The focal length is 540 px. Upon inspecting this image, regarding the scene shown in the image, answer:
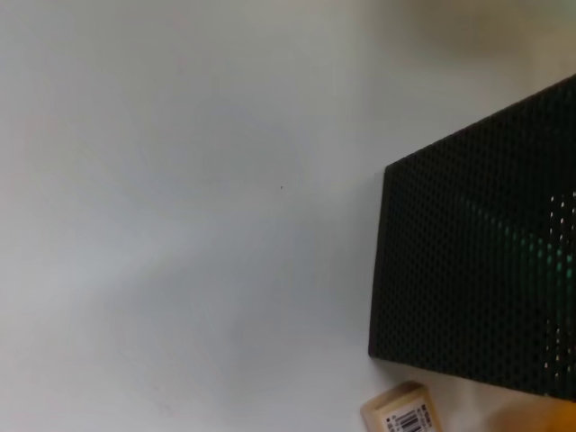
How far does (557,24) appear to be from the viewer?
24.7 cm

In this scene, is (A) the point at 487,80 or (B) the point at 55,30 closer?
(B) the point at 55,30

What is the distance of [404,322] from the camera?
0.178 metres

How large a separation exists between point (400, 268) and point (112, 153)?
0.103 m

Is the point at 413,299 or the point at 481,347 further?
the point at 413,299

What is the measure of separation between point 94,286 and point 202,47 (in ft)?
0.298

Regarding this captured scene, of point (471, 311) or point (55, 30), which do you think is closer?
point (471, 311)

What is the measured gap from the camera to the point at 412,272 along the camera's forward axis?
6.99 inches

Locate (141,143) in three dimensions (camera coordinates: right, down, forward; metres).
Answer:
(-0.051, -0.025, 0.183)

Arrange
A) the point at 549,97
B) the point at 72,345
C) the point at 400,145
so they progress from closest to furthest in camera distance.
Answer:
the point at 549,97, the point at 72,345, the point at 400,145

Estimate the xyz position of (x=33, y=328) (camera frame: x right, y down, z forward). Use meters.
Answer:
(-0.078, 0.033, 0.165)

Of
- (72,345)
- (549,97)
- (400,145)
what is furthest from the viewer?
(400,145)

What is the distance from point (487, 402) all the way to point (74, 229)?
163 mm

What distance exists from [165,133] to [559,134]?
0.397 ft

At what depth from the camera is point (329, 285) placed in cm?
19.7

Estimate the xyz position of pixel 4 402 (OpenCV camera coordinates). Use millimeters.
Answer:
(-84, 54, 159)

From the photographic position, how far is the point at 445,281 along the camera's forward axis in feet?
0.531

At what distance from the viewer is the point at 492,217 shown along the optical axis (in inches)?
5.82

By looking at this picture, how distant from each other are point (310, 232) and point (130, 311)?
6.7 centimetres

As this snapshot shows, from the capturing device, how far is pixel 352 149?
20.8 cm

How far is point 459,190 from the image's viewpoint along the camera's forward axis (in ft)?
0.533

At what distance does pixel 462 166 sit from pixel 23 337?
14.0cm

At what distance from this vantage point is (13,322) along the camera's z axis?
0.163 metres
